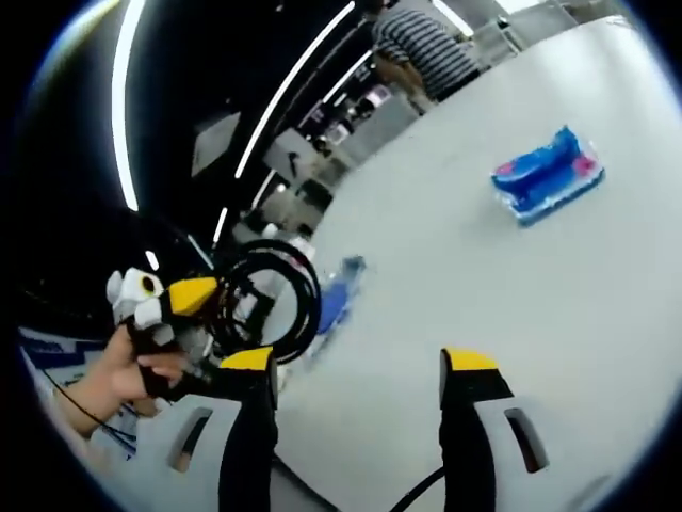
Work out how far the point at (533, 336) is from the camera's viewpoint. The point at (533, 336) lies at roughly 0.118 m from the camera.
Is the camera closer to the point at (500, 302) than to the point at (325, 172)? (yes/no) Yes.
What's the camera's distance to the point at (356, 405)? Looking through the camera, the point at (356, 405) is about 0.204 m away.
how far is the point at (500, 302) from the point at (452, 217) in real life The point at (452, 217) and the point at (500, 302) sit about 0.159 m from each other.
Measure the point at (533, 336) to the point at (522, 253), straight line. The point at (533, 336) and the point at (522, 253) sit about 0.083 m from each other.
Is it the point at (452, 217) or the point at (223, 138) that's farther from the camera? Checking the point at (452, 217) against the point at (223, 138), the farther from the camera turns out to be the point at (223, 138).
